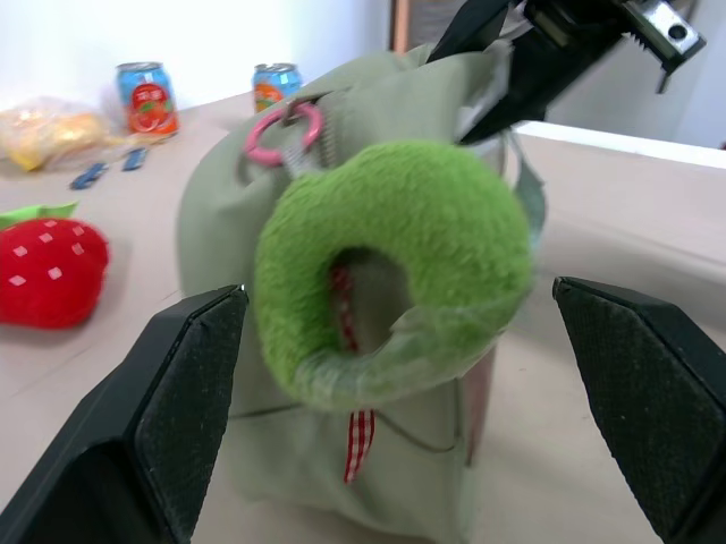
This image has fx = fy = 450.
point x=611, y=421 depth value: 0.080 meters
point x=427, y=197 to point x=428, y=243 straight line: 0.009 meters
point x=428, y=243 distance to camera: 0.089 meters
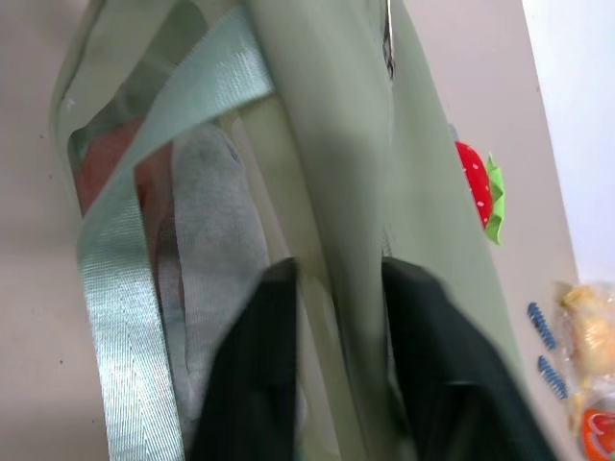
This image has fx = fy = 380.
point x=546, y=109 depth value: 0.577 meters
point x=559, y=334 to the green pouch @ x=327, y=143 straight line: 0.536 meters
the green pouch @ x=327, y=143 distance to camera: 0.079 meters
